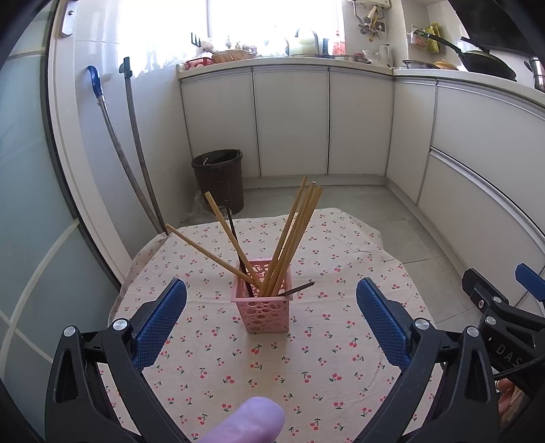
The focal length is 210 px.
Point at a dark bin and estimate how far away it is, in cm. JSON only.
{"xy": [218, 169], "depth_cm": 90.3}
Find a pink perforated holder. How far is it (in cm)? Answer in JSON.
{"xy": [262, 314], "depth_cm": 26.7}
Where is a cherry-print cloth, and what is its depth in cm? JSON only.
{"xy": [328, 372], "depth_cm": 23.7}
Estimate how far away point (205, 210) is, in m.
1.003
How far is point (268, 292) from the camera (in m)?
0.285
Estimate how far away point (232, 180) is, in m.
0.973
